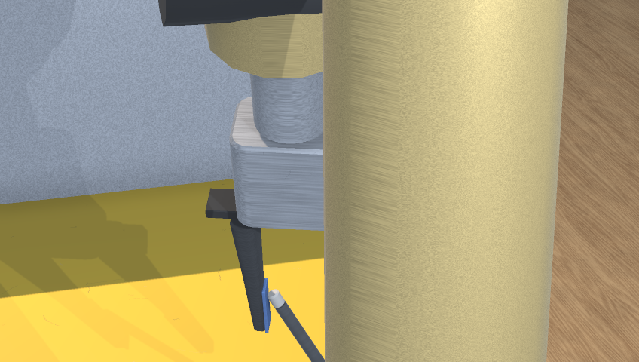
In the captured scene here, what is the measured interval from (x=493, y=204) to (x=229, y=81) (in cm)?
96.8

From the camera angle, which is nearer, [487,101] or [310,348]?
[487,101]

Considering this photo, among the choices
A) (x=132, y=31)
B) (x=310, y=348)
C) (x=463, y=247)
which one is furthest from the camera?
(x=132, y=31)

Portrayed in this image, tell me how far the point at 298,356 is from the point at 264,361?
1.10 inches

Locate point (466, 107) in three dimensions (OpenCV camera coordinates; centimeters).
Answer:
(4.5, -2.3, 45.7)

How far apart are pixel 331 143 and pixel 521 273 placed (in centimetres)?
7.7

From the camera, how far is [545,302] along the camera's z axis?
51.4 cm

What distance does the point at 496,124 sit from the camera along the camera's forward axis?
46.2cm

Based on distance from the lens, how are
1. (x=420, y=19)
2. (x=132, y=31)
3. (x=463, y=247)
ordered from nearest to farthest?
(x=420, y=19) < (x=463, y=247) < (x=132, y=31)

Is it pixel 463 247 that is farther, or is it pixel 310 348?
pixel 310 348

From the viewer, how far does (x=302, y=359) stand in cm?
115.0

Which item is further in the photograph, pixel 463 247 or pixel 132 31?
pixel 132 31

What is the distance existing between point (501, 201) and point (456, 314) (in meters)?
0.04

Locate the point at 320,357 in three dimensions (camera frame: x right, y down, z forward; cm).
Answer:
(0.1, 10.7, 89.3)

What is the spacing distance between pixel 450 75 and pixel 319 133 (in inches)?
11.97

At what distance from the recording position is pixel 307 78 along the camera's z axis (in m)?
0.72

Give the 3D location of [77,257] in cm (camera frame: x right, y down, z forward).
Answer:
(-21.6, 6.8, 131.2)

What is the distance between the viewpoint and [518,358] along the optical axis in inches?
19.88

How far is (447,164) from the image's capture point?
464mm

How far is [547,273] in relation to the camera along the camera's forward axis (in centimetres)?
51.0

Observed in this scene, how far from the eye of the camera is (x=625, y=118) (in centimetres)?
374.4

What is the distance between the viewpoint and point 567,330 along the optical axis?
9.069 ft

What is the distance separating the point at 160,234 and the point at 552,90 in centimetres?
90.9
